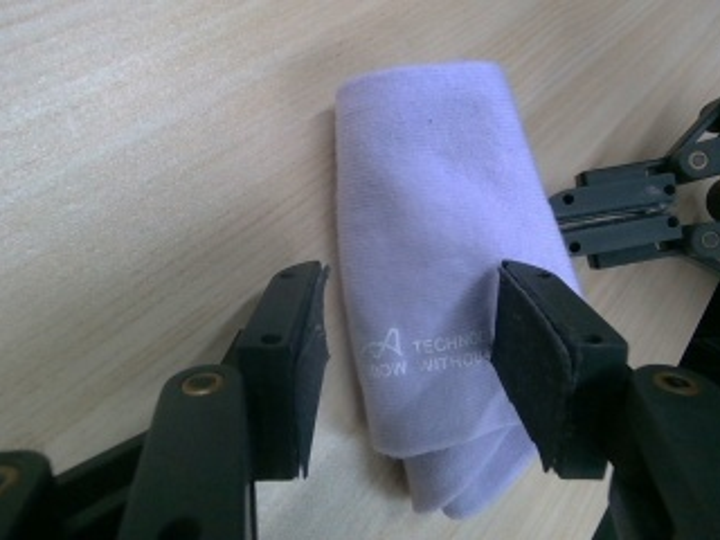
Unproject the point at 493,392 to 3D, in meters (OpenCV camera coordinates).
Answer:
(0.026, 0.024, 0.095)

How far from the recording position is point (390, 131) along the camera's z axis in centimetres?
9.1

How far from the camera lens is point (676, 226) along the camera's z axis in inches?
5.28

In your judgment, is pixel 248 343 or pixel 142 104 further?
pixel 142 104

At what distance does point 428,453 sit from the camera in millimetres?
97

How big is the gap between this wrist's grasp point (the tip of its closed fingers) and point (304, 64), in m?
0.062

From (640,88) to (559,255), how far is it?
0.511ft

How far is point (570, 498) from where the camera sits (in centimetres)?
16.9

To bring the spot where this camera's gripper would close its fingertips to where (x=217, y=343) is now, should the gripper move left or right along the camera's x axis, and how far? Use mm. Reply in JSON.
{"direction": "left", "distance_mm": 41}

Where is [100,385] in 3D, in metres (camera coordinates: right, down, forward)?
(-0.048, 0.021, 0.090)

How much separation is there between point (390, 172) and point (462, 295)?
27 mm

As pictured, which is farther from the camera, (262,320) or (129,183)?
(129,183)

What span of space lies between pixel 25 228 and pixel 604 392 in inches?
3.79

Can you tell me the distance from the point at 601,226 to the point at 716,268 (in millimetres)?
39

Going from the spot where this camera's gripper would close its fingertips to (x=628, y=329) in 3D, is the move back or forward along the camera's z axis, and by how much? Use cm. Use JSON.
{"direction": "forward", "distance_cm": 8.3}

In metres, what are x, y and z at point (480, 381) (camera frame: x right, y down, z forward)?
(0.023, 0.022, 0.095)

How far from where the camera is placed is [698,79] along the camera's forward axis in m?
0.250

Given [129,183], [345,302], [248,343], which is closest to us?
[248,343]

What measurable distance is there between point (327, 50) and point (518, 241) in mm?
67

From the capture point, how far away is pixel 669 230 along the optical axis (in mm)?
133

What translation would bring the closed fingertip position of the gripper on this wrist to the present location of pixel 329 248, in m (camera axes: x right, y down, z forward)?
(-0.018, -0.013, 0.005)

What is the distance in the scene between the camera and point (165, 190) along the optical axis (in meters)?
0.098

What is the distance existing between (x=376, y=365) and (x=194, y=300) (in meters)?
0.040

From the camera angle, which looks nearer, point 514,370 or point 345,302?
point 514,370

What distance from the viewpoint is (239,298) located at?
0.346ft

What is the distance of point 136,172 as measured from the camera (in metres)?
0.095

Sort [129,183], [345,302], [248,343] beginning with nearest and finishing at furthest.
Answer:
[248,343] < [129,183] < [345,302]
